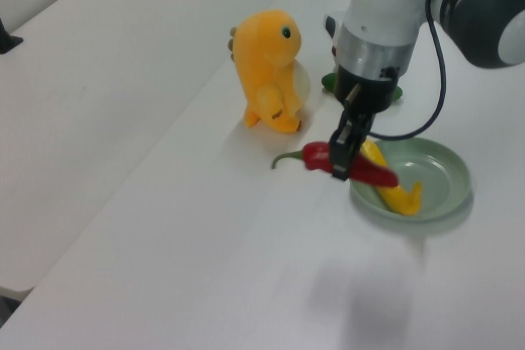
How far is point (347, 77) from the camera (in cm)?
72.0
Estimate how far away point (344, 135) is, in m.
0.74
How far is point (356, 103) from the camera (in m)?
0.73
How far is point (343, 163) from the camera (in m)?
0.77
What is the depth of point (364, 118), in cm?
76.8
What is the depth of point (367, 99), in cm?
72.3
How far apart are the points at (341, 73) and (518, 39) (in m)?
0.21
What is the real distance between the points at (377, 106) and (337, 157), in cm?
8.2
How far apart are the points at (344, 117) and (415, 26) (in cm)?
14.3
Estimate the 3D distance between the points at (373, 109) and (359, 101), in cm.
2.1
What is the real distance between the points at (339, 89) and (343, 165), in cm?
9.9
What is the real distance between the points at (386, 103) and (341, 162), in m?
0.10
